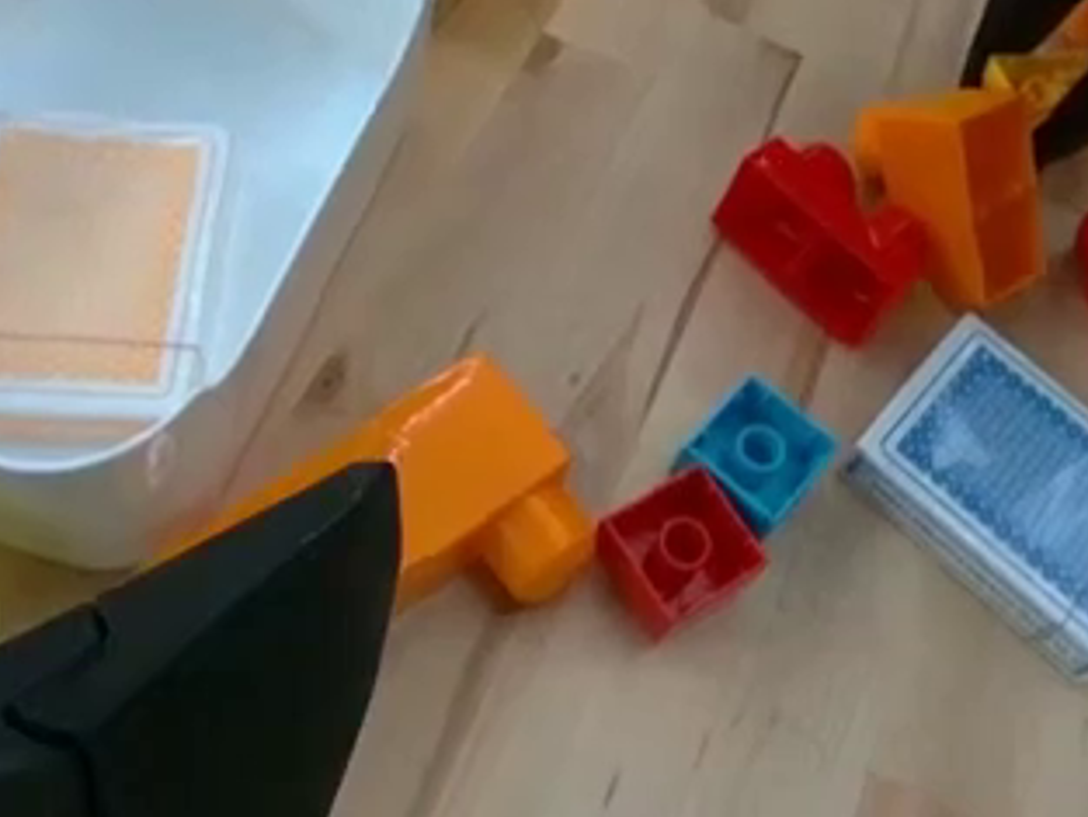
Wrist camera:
1. If someone named the wrong side of the orange block at 488,505 for the blue block at 766,450 from the camera's view, which side would a correction say: right or left?
right
2. From the camera's viewpoint, should the blue block at 766,450 be moved right or left to close the sideways gap to the orange block at 488,505?
left
